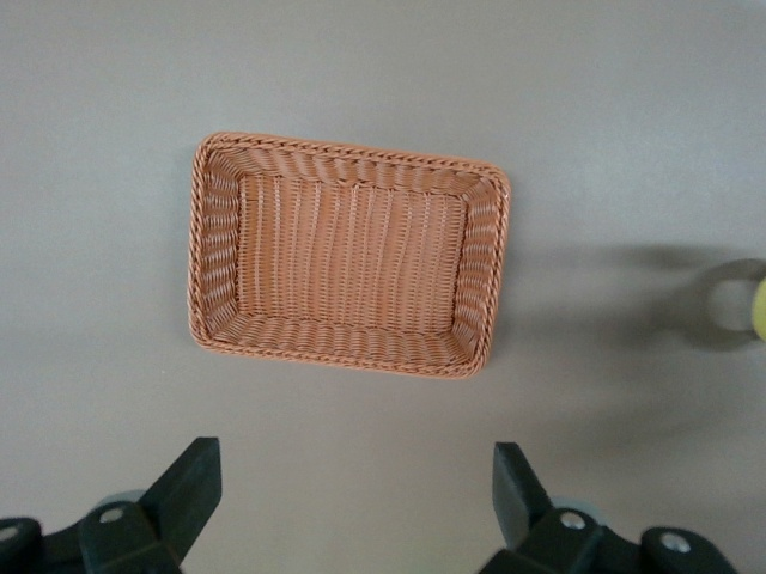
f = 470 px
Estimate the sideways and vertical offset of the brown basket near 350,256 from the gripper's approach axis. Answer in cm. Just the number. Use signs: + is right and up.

[-4, 7]

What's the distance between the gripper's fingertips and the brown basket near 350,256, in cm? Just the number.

42

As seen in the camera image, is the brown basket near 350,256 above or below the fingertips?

above

